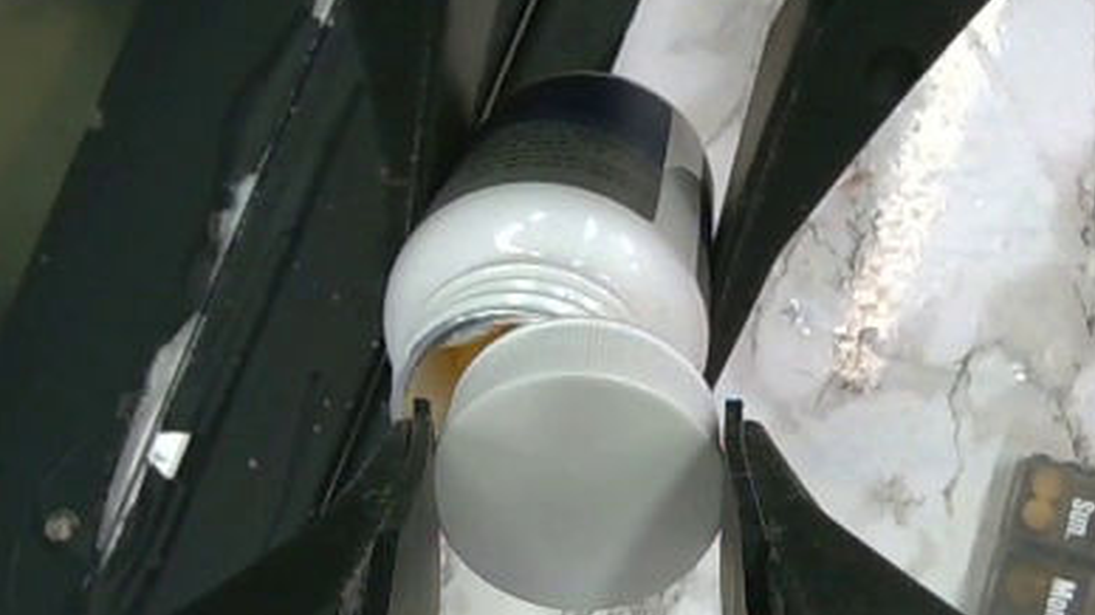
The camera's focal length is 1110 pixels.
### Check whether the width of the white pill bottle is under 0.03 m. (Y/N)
N

